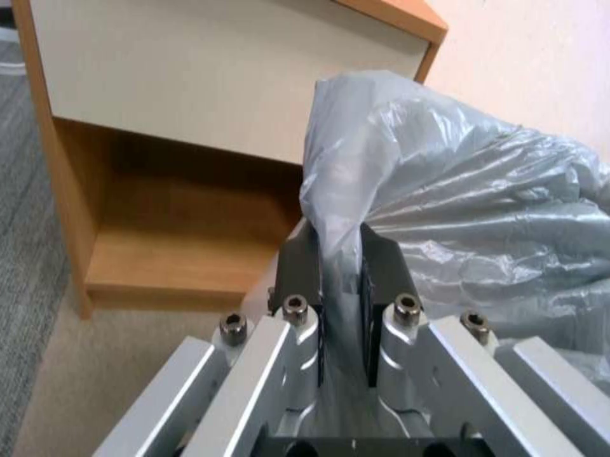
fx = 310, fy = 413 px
d(pixel (503,81), the bag at pixel (457,191)) (m): 0.83
pixel (503,81) farther than the bag at pixel (457,191) by (m): 0.65
pixel (500,36) / pixel (309,39) distance (m): 0.66
Euclidean distance pixel (516,64) to pixel (180,263) (m): 0.86
distance to pixel (500,36) minus distance to pixel (94,332) (m): 0.26
pixel (180,263) depth estimate (m): 0.50
true distance pixel (94,332) to pixel (440,393) (m): 0.54
range to pixel (440,393) (m): 0.08
